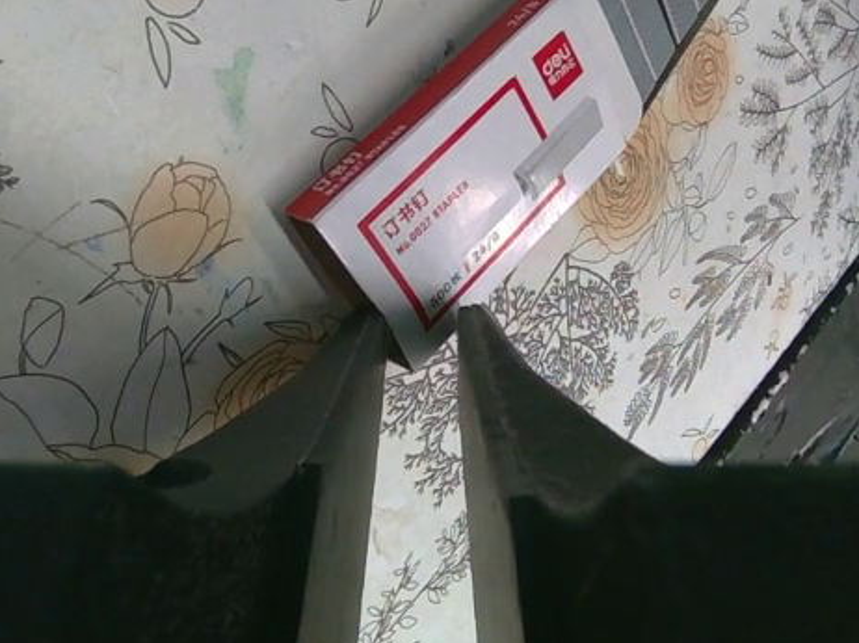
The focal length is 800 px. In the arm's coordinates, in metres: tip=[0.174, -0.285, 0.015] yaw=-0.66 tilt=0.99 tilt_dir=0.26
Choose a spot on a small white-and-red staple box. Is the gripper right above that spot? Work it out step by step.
Small white-and-red staple box: pixel (460, 179)
Where the gripper would land: (421, 315)
Offset right in the picture ≈ 0.005 m
Offset up in the picture ≈ 0.025 m
Picture right, in the arm's axes = (cos(yaw), sin(yaw)) = (cos(-0.66), sin(-0.66)) = (0.790, -0.613)
Picture up, in the arm's axes = (-sin(yaw), cos(yaw)) = (0.613, 0.790)
Move = offset right · picture right + offset up · picture up = 0.005 · (0.790, -0.613) + 0.025 · (0.613, 0.790) = (0.019, 0.017) m
Target = tip + move = (0.174, -0.285) + (0.019, 0.017) = (0.193, -0.268) m
Distance to move = √(0.019² + 0.017²) = 0.025 m
Lined up (within 0.02 m)? 0.025 ≥ 0.02, so no
